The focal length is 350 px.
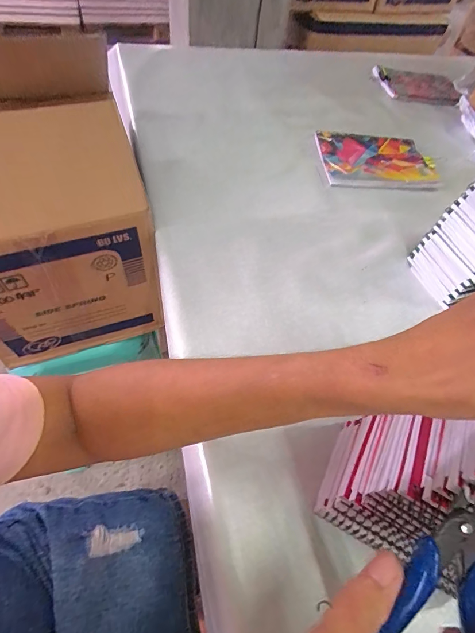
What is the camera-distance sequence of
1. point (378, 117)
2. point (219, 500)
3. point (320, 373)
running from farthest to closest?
point (378, 117), point (219, 500), point (320, 373)

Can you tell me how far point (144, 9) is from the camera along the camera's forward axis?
1.959m

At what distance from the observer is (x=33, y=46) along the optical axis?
42.9 cm

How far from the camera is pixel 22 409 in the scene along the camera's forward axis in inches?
8.74

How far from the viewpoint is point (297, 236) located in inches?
19.57

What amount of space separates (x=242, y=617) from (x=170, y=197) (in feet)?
1.603

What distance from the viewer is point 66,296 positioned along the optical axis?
502mm

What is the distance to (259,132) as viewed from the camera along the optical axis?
65.7cm

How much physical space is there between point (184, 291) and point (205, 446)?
18.4 cm

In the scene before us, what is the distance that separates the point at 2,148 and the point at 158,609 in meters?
0.552

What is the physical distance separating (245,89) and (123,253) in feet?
1.486

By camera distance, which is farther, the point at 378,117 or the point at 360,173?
the point at 378,117

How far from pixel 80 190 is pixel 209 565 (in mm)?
434

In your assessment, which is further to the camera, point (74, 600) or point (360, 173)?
point (360, 173)

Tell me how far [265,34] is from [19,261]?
0.824 metres

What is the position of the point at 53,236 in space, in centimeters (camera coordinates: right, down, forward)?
(-21.6, -9.5, 40.7)

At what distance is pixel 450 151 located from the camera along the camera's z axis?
0.677 m

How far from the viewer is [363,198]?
558mm

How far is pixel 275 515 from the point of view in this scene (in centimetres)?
31.1

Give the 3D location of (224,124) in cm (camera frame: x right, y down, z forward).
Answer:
(-2.5, -36.2, 64.7)

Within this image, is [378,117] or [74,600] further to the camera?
[378,117]

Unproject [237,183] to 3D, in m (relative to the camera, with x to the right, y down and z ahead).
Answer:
(0.000, -0.216, 0.560)

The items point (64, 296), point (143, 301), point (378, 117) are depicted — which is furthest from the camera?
point (378, 117)
